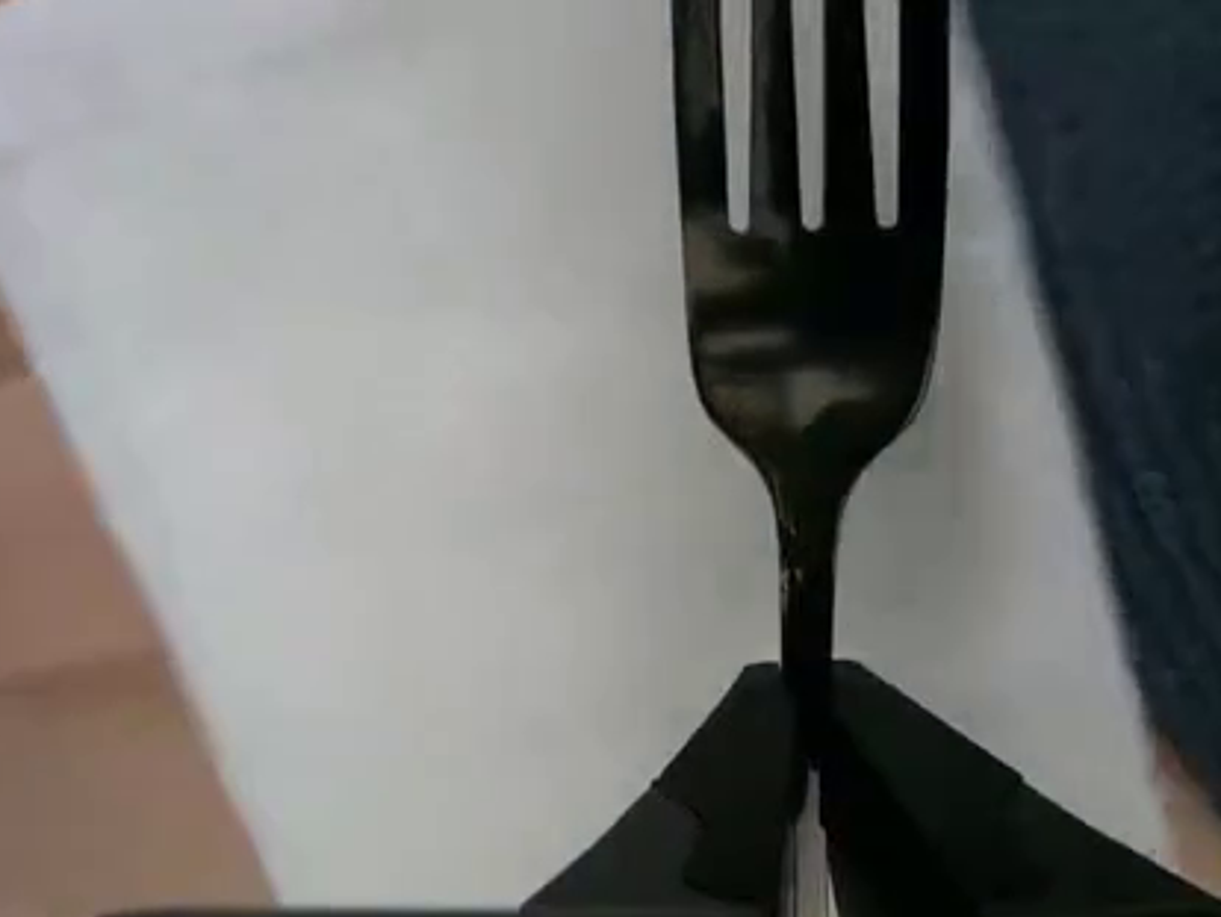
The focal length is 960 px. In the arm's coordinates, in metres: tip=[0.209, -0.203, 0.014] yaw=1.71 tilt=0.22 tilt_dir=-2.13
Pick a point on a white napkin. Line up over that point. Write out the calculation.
White napkin: at (317, 201)
Spot straight below the gripper: (818, 647)
Error right in the picture ≈ -0.067 m
Error up in the picture ≈ 0.060 m
Picture right, in the arm's axes = (cos(yaw), sin(yaw)) = (cos(1.71), sin(1.71)) = (-0.139, 0.990)
Picture up, in the arm's axes = (-sin(yaw), cos(yaw)) = (-0.990, -0.139)
Move = error right * picture right + error up * picture up = -0.067 * (-0.139, 0.990) + 0.060 * (-0.990, -0.139) = (-0.050, -0.075) m
Target = tip + move = (0.209, -0.203) + (-0.050, -0.075) = (0.159, -0.278) m
Length of the move = sqrt((-0.050)^2 + (-0.075)^2) = 0.090 m
Lined up before moving (within 0.02 m)? 0.090 >= 0.02, so no
